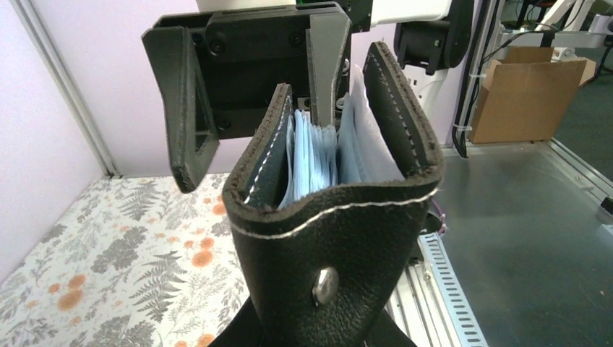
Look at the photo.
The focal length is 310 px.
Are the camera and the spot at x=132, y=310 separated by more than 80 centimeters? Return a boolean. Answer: false
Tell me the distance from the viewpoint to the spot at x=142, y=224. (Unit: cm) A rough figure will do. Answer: about 72 centimeters
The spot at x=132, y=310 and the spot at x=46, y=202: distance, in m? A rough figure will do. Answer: about 0.39 meters
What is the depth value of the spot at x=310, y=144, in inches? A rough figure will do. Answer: about 4 inches
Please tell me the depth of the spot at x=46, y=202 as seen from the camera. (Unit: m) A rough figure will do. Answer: about 0.72 meters
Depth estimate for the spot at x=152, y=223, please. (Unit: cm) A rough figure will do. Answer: about 72 centimeters
